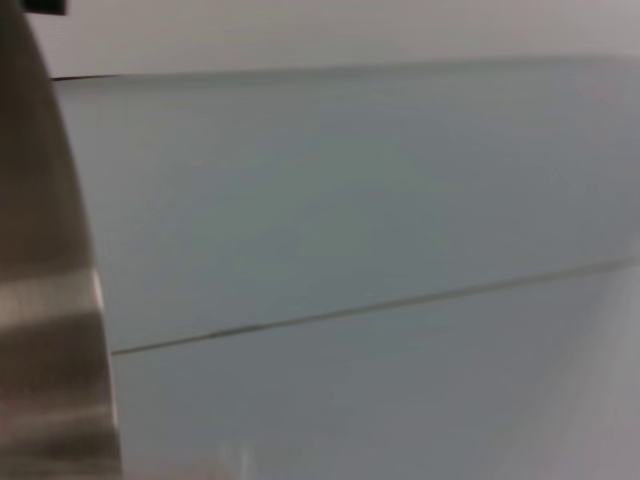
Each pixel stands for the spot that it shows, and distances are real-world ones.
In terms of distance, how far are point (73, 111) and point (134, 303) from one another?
294 millimetres

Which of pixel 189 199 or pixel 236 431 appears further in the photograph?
pixel 189 199

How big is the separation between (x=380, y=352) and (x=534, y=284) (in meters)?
0.202

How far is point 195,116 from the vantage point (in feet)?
2.531

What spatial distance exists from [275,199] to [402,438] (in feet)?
0.993

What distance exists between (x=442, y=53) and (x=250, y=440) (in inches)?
23.53

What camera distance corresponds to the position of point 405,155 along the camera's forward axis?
0.768 m

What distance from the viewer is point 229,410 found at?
0.544 metres

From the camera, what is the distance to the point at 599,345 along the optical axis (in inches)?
25.11

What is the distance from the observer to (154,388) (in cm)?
55.2

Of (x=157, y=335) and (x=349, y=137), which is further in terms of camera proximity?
(x=349, y=137)

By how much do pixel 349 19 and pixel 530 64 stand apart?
318mm

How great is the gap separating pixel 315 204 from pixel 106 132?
270 millimetres

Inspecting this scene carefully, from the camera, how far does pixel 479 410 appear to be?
1.870ft

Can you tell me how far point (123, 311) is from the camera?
59.7cm

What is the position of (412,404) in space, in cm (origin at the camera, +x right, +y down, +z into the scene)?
(8.0, 15.2, 56.5)

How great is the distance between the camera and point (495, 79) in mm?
893

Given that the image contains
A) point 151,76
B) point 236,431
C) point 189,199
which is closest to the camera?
point 236,431

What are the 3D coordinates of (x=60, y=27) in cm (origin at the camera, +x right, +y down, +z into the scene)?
(-30.7, -24.7, 70.6)

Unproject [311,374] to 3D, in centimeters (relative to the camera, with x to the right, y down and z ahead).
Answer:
(-1.4, 12.6, 57.3)

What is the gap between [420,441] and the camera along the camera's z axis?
544mm

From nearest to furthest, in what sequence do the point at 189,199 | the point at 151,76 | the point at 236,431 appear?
the point at 236,431 < the point at 189,199 < the point at 151,76

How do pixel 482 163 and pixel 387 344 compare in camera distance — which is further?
pixel 482 163
